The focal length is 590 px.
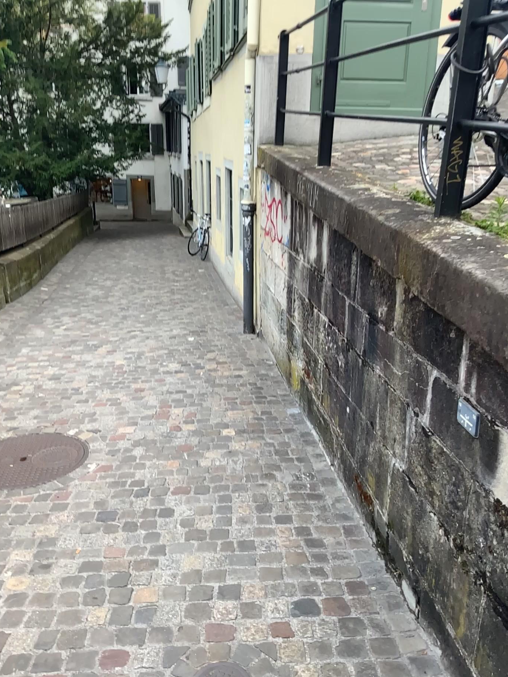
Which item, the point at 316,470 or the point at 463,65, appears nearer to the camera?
the point at 463,65

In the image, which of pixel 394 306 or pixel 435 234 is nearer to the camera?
pixel 435 234

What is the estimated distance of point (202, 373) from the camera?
4.79 m

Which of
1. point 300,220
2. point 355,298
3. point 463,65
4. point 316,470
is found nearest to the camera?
point 463,65

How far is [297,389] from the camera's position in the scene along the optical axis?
169 inches

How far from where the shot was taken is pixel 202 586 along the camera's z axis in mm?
2330

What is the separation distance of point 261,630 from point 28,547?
1151 millimetres

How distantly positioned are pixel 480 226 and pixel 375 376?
76cm

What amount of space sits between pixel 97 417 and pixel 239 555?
185cm

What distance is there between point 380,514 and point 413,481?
417 mm

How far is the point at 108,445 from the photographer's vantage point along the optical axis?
3.61m

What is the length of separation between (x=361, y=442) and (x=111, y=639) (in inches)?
53.3

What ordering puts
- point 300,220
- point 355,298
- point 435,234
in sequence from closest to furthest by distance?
point 435,234 < point 355,298 < point 300,220

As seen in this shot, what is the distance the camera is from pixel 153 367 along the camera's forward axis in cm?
497

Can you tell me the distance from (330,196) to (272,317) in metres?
2.14

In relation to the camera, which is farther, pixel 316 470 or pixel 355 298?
pixel 316 470

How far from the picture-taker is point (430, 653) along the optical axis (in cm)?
196

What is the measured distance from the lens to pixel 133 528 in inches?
107

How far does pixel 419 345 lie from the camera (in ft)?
6.70

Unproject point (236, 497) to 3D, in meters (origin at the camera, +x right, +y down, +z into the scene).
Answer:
(-0.09, 0.81, 3.00)

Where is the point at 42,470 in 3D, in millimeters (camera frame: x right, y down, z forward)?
(-1214, 755, 3375)

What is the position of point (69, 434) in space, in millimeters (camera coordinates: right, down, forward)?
(-1192, 620, 3812)

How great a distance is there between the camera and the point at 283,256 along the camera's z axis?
178 inches
